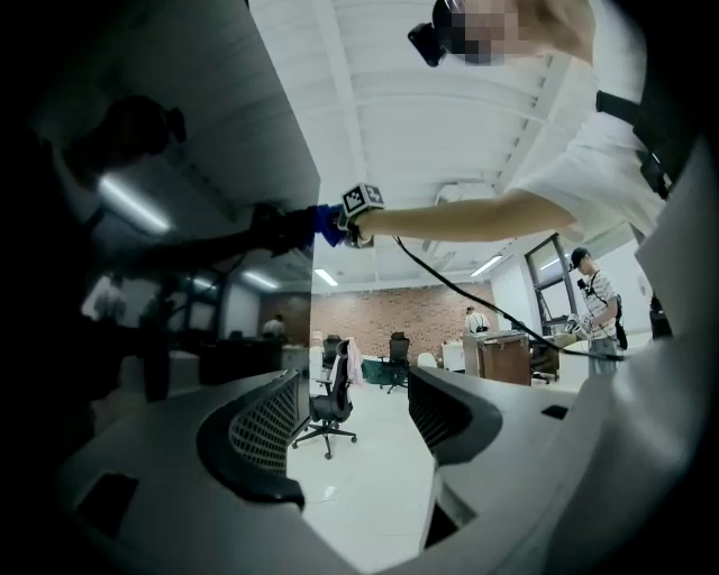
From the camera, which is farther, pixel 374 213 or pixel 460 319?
pixel 460 319

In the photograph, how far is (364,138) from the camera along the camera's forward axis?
1.290 m

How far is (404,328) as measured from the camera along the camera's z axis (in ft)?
13.408

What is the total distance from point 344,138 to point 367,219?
4.984 ft

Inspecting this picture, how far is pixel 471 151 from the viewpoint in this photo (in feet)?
4.234

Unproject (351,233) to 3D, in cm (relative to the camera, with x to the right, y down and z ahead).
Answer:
(-2.0, -13.5, 42.2)

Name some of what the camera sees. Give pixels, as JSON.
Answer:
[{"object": "distant office chair", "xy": [328, 404]}]

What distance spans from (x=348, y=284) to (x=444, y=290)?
2592mm

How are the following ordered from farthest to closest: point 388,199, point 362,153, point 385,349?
1. point 385,349
2. point 388,199
3. point 362,153

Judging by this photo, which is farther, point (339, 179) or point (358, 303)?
point (358, 303)

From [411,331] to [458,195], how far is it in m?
3.209

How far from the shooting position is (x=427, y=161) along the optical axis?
4.916 feet

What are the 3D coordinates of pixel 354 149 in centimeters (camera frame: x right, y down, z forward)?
(-4.5, -130.9, 138.1)

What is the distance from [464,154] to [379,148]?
2.986 feet

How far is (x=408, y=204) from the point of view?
217.0cm

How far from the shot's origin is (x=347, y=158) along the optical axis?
149.8 centimetres

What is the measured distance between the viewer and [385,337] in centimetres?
405.3

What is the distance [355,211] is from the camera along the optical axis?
1.236ft
